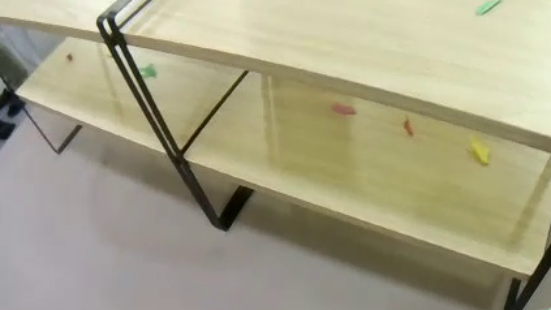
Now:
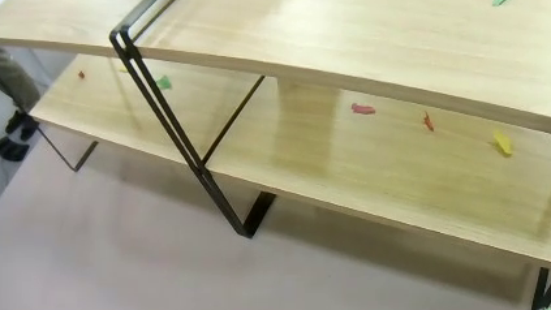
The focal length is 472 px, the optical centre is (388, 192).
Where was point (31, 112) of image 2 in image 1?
[18, 91]
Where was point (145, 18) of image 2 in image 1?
[132, 6]
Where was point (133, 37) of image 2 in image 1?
[119, 23]
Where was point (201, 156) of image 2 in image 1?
[180, 146]
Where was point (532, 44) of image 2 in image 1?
[513, 55]
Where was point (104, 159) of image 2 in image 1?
[87, 143]
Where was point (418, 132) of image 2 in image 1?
[397, 136]
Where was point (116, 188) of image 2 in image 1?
[97, 173]
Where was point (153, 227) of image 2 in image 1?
[130, 214]
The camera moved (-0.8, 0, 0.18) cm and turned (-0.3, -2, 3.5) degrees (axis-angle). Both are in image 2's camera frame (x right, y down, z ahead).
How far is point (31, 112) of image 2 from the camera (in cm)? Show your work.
Match in image 1: (18, 91)
Lens distortion: too large to triangulate
Estimated depth ≈ 60.3 cm
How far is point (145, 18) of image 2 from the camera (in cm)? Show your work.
Match in image 1: (132, 6)
Lens distortion: too large to triangulate
Estimated depth ≈ 36.9 cm
